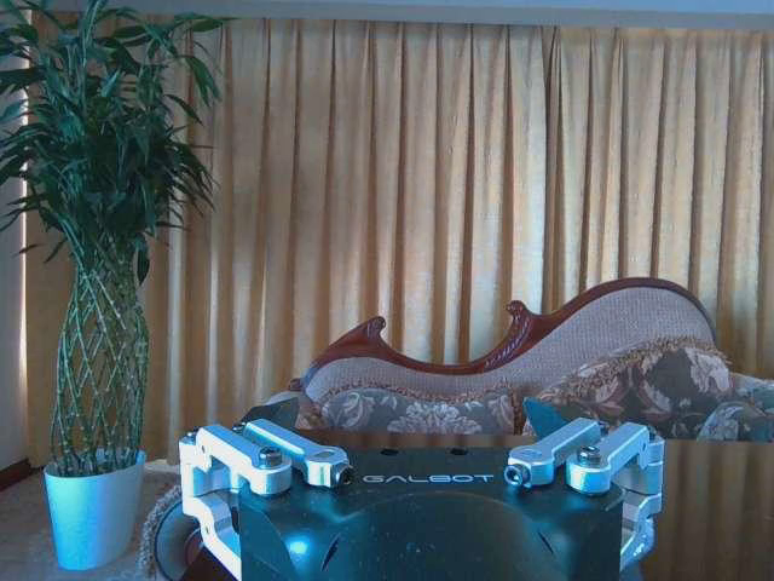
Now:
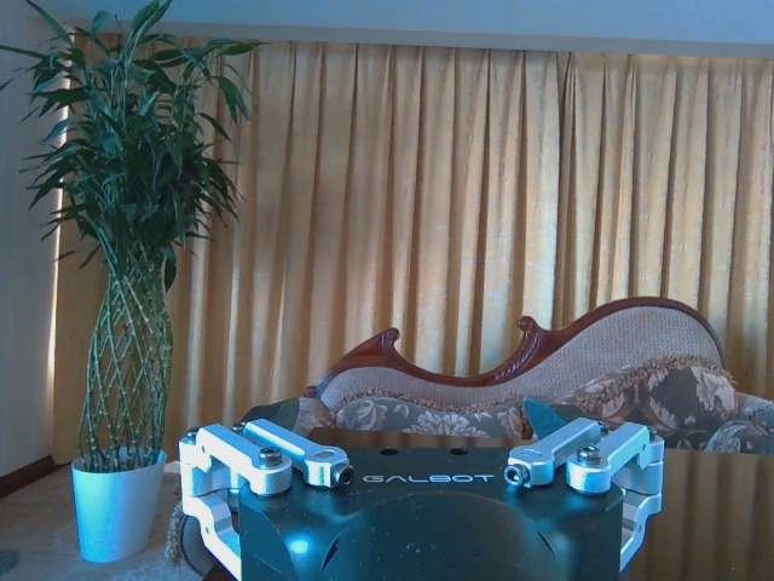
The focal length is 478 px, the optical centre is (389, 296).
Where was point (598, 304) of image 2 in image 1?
[588, 286]
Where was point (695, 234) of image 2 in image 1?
[685, 212]
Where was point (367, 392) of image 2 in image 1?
[352, 384]
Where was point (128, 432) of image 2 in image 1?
[104, 433]
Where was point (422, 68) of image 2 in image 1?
[403, 45]
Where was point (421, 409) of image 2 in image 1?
[409, 400]
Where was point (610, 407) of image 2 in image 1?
[603, 391]
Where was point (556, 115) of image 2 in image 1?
[542, 92]
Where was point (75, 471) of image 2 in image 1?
[48, 476]
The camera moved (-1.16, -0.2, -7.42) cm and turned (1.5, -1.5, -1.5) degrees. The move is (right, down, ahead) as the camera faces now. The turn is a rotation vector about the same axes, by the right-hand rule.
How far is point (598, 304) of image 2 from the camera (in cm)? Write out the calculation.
Same point in image 1: (588, 286)
Lens distortion: small
Corrected for the turn = (588, 286) rotated by (-1.5, 1.5, 1.5) degrees = (603, 304)
Parallax in x = 603 - 598 = 5 px, too small to triangulate
Depth ≈ 251.1 cm
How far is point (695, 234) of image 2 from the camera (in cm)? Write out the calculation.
Same point in image 1: (685, 212)
Lens distortion: small
Corrected for the turn = (685, 212) rotated by (-1.5, 1.5, 1.5) degrees = (703, 232)
Parallax in x = 703 - 695 = 8 px, too small to triangulate
Depth ≈ 248.4 cm
